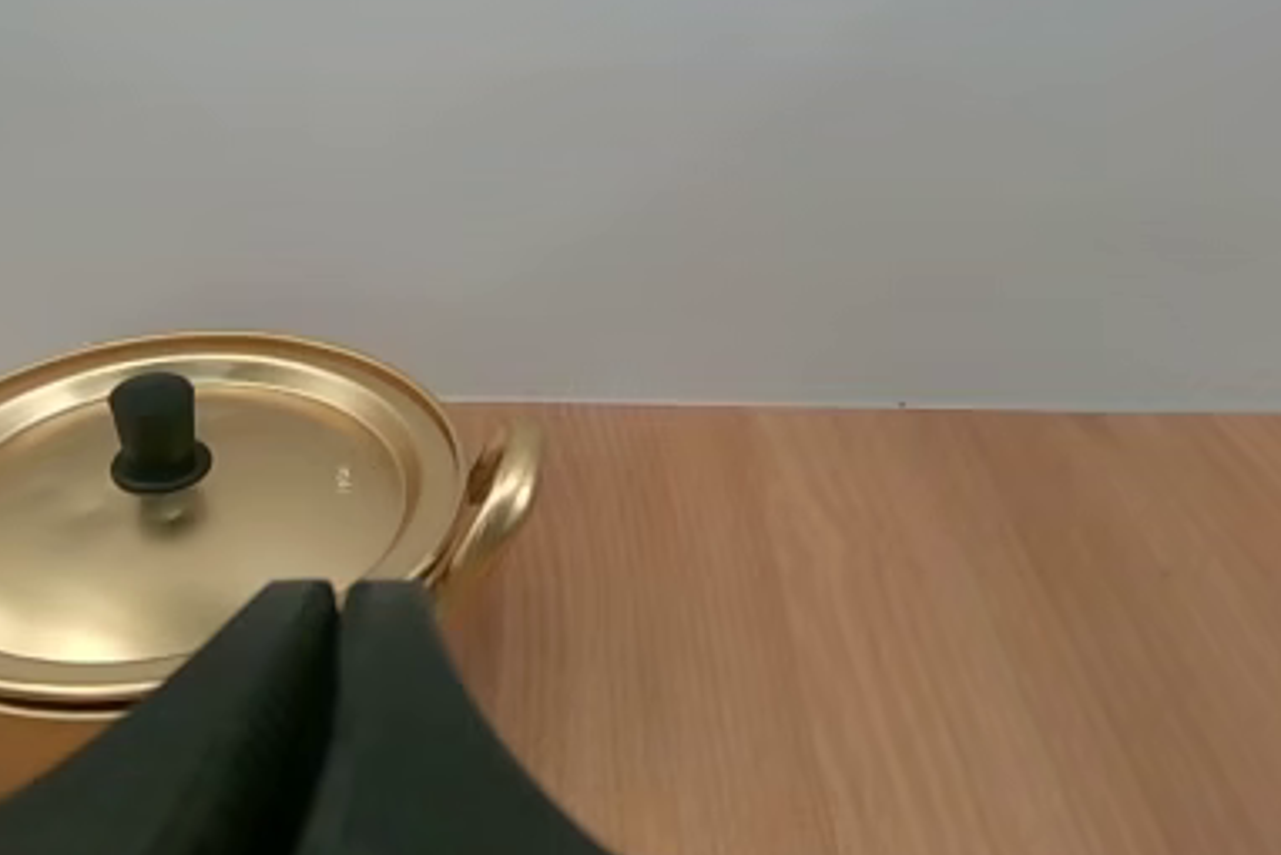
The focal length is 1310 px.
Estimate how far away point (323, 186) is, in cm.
49.8
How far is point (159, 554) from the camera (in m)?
0.330
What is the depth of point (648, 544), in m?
0.454
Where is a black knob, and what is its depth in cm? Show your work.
Location: (155, 427)
Edge pixels: (156, 370), (162, 494)
Apparent size = sqrt((162 - 156)^2 + (494 - 370)^2) = 124 px
Actual size ≈ 3.3 cm
Distance from the camera = focal length * actual size / apparent size = 1310 * 3.3 / 124 = 34.9 cm
